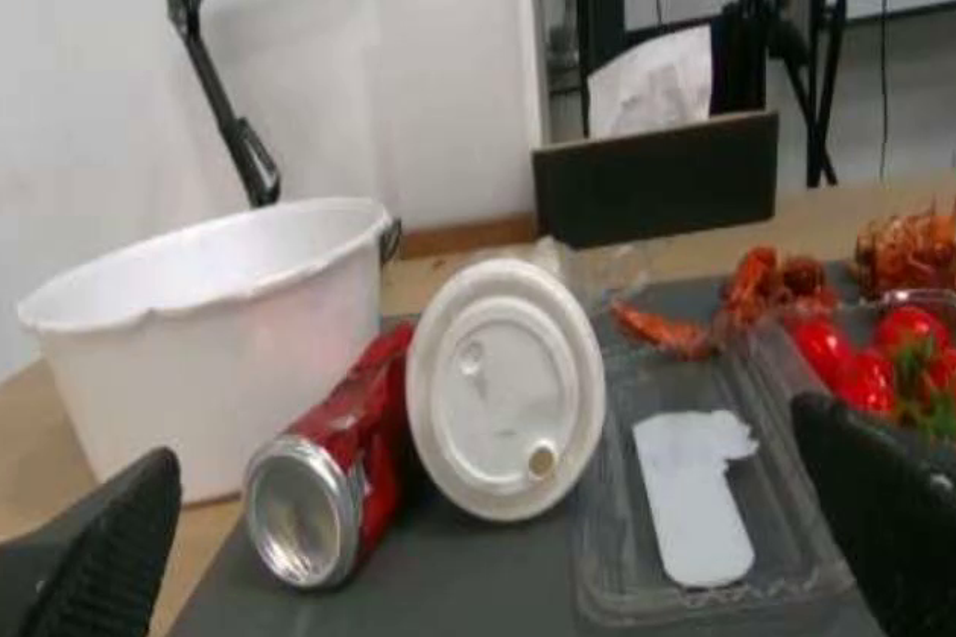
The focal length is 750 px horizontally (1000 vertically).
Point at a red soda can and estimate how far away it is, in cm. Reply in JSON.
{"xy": [336, 465], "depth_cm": 31.2}
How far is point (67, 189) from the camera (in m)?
0.945
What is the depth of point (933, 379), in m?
0.331
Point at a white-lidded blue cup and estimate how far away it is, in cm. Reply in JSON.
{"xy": [505, 388], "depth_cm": 33.0}
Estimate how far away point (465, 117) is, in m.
0.788
